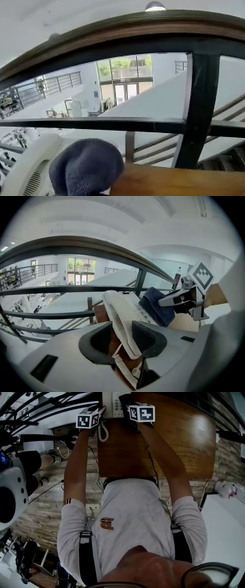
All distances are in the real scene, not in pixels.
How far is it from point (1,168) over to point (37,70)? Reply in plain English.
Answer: The 3D distance between point (1,168) and point (37,70) comes to 1.353 m.
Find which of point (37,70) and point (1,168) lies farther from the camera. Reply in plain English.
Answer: Between point (37,70) and point (1,168), the more distant from the lens is point (1,168).
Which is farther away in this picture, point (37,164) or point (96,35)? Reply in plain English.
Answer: Looking at point (37,164) and point (96,35), the one further back is point (96,35).
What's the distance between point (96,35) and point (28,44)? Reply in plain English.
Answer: The real-world distance between point (96,35) and point (28,44) is approximately 6.824 m.
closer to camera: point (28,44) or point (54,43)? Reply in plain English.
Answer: Of the two, point (28,44) and point (54,43), the one nearest the camera is point (54,43).
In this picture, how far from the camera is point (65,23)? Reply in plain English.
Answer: Point (65,23) sits 5.752 m from the camera.
